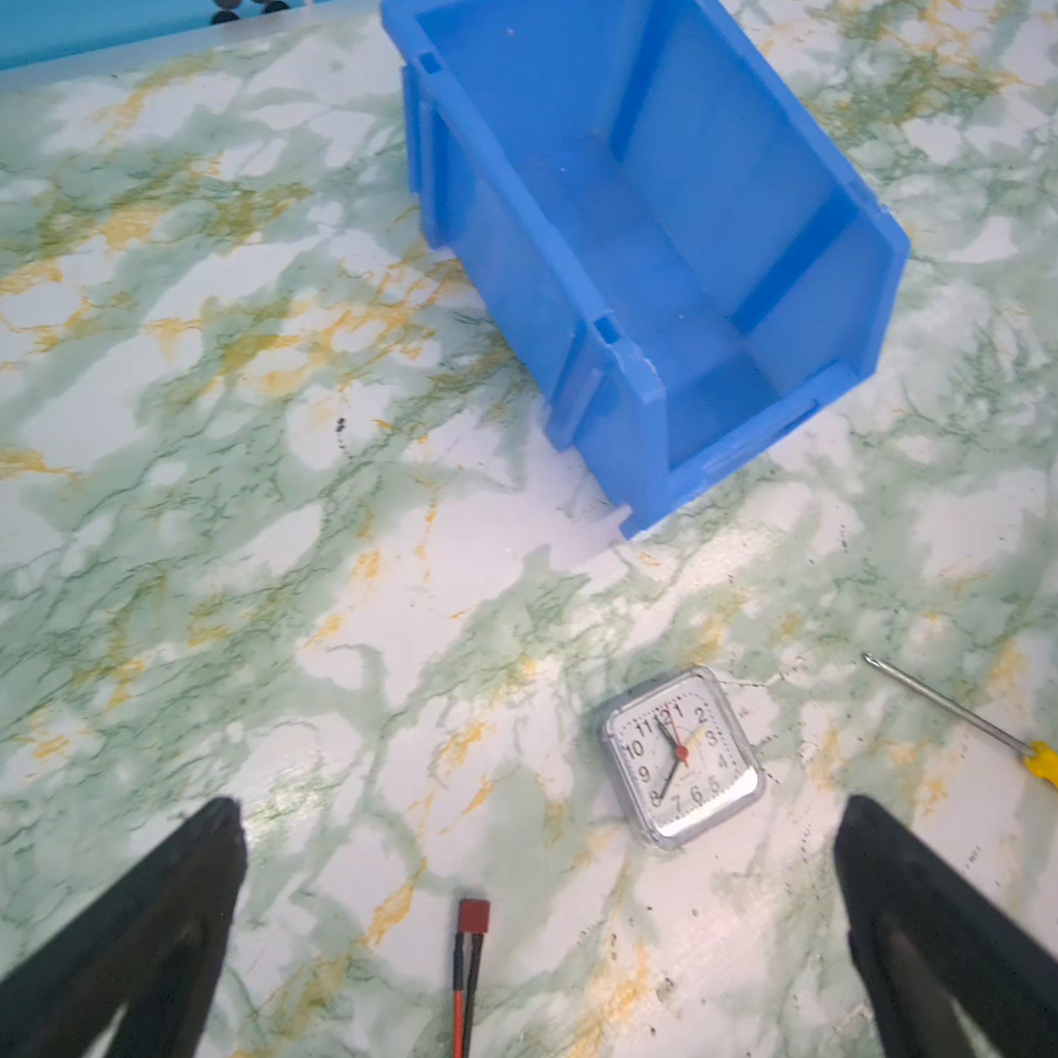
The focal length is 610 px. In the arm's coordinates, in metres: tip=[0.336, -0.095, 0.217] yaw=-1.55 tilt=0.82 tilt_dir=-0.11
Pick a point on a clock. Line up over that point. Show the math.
Clock: pixel (680, 756)
Where the gripper would land: (462, 756)
Gap right in the image ≈ 0.097 m
Gap up in the image ≈ 0.000 m
Image right, in the arm's axes = (cos(yaw), sin(yaw)) = (cos(-1.55), sin(-1.55)) = (0.021, -1.000)
Image up, in the arm's axes = (-sin(yaw), cos(yaw)) = (1.000, 0.021)
Move = gap right × image right + gap up × image up = 0.097 × (0.021, -1.000) + 0.000 × (1.000, 0.021) = (0.002, -0.097) m
Target = tip + move = (0.336, -0.095) + (0.002, -0.097) = (0.338, -0.192) m
Length of the move = √(0.002² + (-0.097)²) = 0.097 m
Already lined up (within 0.02 m)? 0.097 ≥ 0.02, so no
